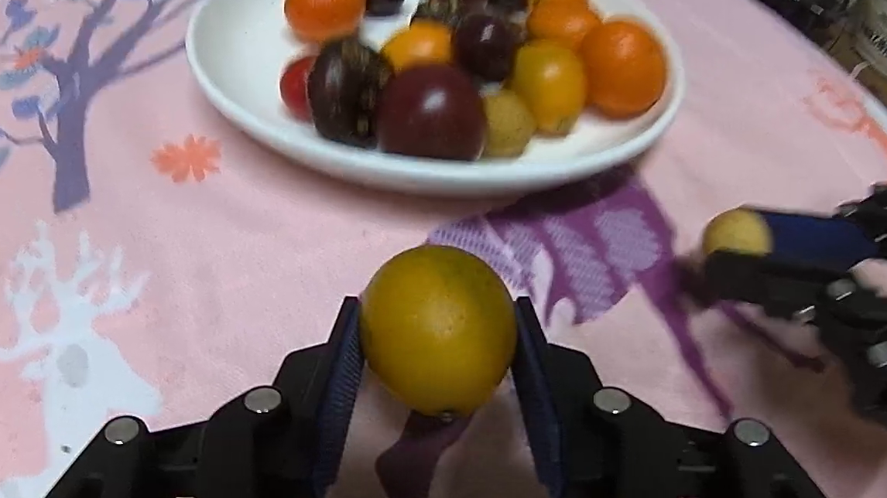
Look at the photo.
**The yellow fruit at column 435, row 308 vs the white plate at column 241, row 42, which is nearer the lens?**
The yellow fruit

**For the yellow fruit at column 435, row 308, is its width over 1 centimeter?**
Yes

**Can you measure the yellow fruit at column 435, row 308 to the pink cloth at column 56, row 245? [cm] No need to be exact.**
Around 17 centimeters

